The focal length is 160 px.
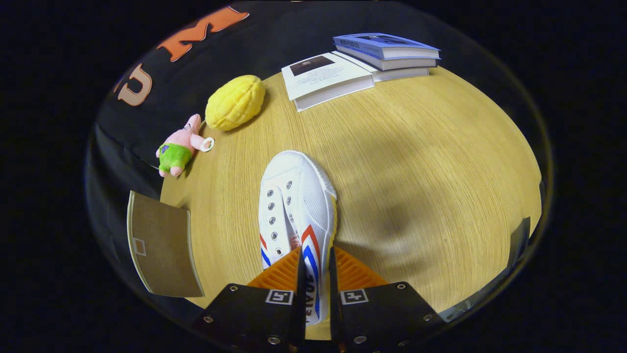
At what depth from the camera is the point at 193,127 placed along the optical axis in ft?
1.357

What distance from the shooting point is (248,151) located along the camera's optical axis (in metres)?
0.284

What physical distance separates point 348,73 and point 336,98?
0.067 meters

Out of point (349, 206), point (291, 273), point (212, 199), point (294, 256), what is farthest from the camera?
point (212, 199)

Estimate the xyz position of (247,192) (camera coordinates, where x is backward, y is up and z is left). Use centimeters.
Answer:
(-24.3, -1.8, 11.4)

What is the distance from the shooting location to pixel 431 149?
0.161m

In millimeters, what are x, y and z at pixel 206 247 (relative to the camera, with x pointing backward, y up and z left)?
(-239, -149, 224)

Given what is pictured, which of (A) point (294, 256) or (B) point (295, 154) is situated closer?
(A) point (294, 256)

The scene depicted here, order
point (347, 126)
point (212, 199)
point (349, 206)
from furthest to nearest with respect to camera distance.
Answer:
point (212, 199) → point (347, 126) → point (349, 206)

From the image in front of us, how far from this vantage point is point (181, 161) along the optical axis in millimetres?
342

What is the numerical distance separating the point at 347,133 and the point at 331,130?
2.7 centimetres

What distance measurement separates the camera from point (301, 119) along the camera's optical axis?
26.2 cm

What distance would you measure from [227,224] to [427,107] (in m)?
0.401

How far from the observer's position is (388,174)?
172 millimetres

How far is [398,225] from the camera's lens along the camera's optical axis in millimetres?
148

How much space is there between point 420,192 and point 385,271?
10.5cm

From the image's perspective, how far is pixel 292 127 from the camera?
0.262 meters

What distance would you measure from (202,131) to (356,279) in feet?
2.201

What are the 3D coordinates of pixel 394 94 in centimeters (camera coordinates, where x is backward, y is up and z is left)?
(-21.4, 17.4, -13.2)

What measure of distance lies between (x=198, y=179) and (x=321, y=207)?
14.68 inches

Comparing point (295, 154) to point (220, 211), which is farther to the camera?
point (220, 211)

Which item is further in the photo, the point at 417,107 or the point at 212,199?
the point at 212,199

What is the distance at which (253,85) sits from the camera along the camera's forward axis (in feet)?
0.890
